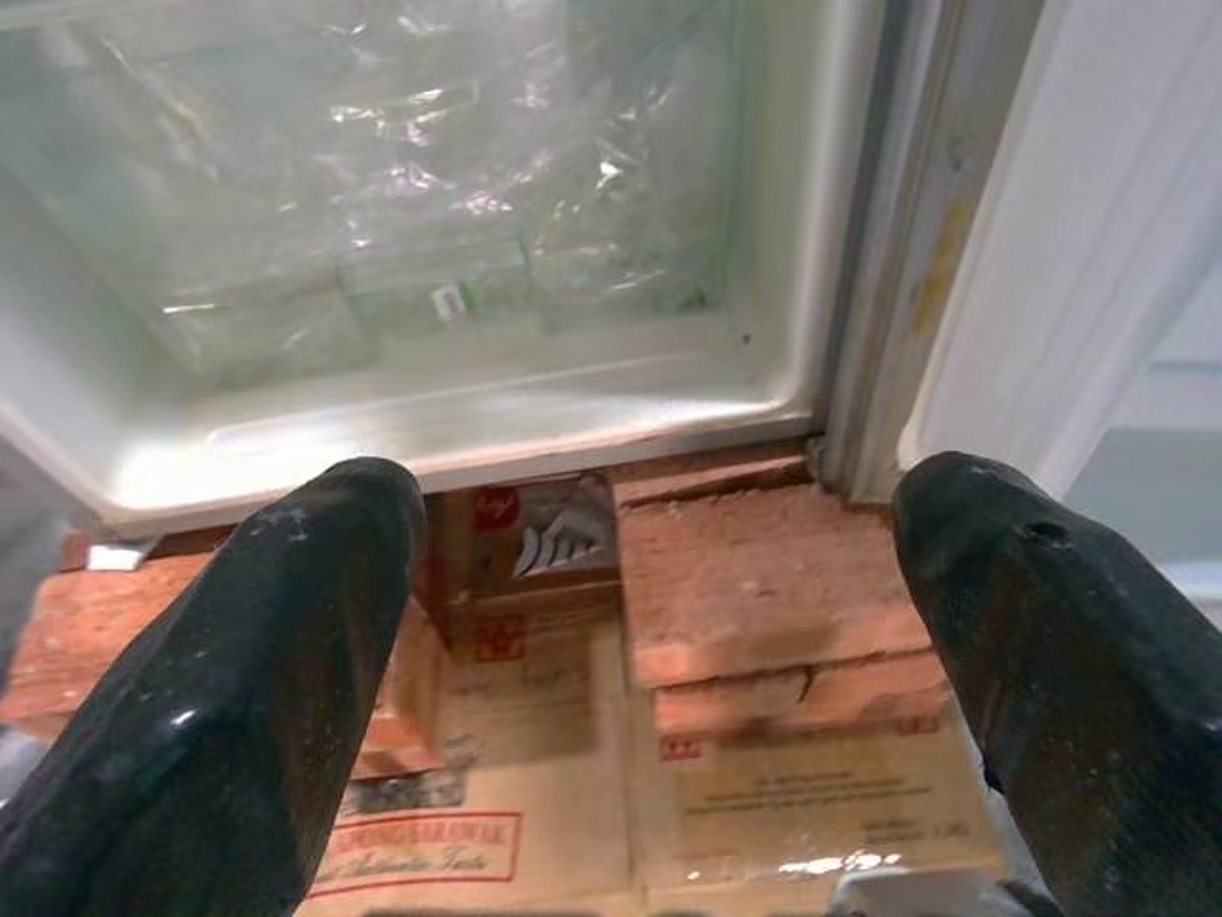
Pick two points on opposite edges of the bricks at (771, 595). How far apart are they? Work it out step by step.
Actual size ≈ 10.1 cm
Endpoints: (757, 490), (782, 668)
Size in the image = √((782 - 757)² + (668 - 490)²) = 180 px
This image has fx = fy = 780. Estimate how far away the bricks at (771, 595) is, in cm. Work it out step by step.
Depth = focal length · actual size / size in the image = 780 · 10.1 / 180 = 43.8 cm
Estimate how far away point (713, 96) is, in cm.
38.6
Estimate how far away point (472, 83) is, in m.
0.37
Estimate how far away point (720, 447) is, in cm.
45.9
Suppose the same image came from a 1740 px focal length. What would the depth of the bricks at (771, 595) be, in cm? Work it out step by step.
Depth = focal length · actual size / size in the image = 1740 · 10.1 / 180 = 97.6 cm
